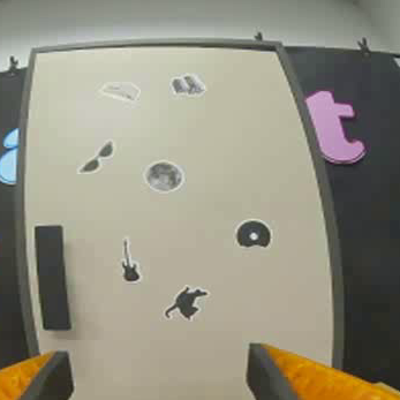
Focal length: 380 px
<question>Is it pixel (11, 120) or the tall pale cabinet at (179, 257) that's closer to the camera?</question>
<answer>the tall pale cabinet at (179, 257)</answer>
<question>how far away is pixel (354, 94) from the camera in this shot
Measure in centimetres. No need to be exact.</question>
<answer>~109cm</answer>
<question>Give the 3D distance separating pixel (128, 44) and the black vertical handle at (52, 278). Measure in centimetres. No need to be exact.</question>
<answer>~40cm</answer>
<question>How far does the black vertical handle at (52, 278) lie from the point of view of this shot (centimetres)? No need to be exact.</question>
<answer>~40cm</answer>
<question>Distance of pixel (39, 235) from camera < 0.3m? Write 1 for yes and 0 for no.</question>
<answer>0</answer>
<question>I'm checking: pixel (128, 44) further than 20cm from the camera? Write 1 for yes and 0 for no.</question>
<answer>1</answer>
